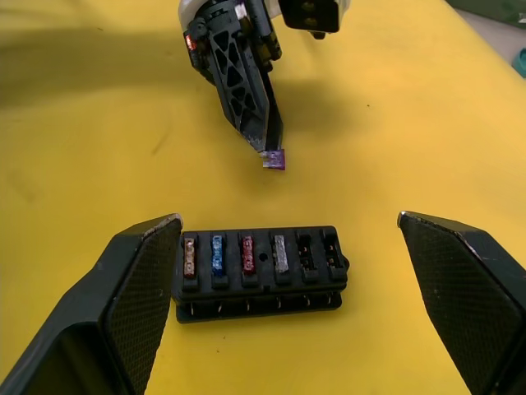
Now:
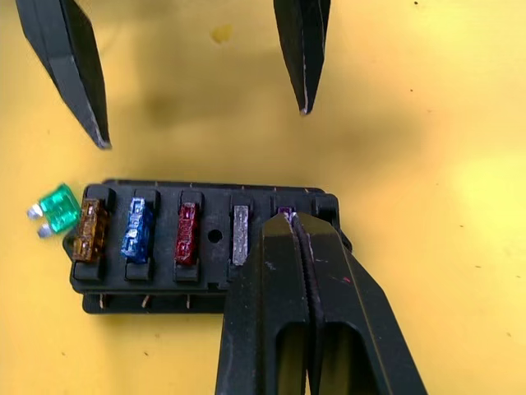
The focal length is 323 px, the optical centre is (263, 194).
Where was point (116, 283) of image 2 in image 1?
[205, 291]
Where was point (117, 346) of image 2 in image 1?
[196, 345]
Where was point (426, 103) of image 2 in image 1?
[377, 170]
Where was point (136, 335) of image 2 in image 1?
[209, 336]
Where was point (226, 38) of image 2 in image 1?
hidden
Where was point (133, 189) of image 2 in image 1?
[208, 232]
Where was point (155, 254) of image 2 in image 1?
[228, 271]
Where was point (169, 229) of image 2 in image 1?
[235, 255]
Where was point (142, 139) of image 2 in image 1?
[195, 203]
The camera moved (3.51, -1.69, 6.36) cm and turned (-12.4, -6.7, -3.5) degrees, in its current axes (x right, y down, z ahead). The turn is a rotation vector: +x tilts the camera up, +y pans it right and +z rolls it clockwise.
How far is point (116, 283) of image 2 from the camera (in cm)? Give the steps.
Same point in image 1: (205, 291)
Lens distortion: small
Corrected for the turn = (205, 291) rotated by (12.4, 6.7, 3.5) degrees = (242, 215)
Parallax in x = 242 - 116 = 126 px
Pixels from centre = 242 - 263 = -21 px
Depth = (focal length * move right - pixels from centre * move ahead) / parallax = (323 * 3.51 - (-21) * 6.36) / 126 = (1133.73 - (-133.56)) / 126 = 1267.29 / 126 = 10.1 cm
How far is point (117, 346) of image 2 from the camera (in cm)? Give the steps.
Same point in image 1: (196, 345)
Lens distortion: small
Corrected for the turn = (196, 345) rotated by (12.4, 6.7, 3.5) degrees = (232, 262)
Parallax in x = 232 - 117 = 115 px
Pixels from centre = 232 - 263 = -31 px
Depth = (focal length * move right - pixels from centre * move ahead) / parallax = (323 * 3.51 - (-31) * 6.36) / 115 = (1133.73 - (-197.16)) / 115 = 1330.89 / 115 = 11.6 cm
